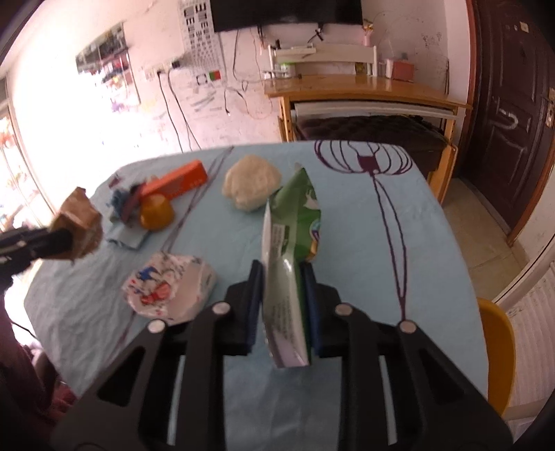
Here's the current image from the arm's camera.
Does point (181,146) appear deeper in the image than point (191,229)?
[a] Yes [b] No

a

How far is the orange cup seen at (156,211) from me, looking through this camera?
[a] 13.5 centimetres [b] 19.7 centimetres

b

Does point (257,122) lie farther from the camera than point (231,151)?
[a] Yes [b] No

a

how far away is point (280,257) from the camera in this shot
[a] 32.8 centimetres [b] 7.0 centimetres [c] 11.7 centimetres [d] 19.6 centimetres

c

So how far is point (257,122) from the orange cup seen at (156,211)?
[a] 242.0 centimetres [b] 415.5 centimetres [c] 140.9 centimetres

c

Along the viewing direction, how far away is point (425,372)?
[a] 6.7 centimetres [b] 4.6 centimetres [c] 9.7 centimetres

b

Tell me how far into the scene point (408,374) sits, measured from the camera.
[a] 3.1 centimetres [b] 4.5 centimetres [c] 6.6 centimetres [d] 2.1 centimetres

b

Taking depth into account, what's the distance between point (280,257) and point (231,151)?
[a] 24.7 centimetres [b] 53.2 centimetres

a

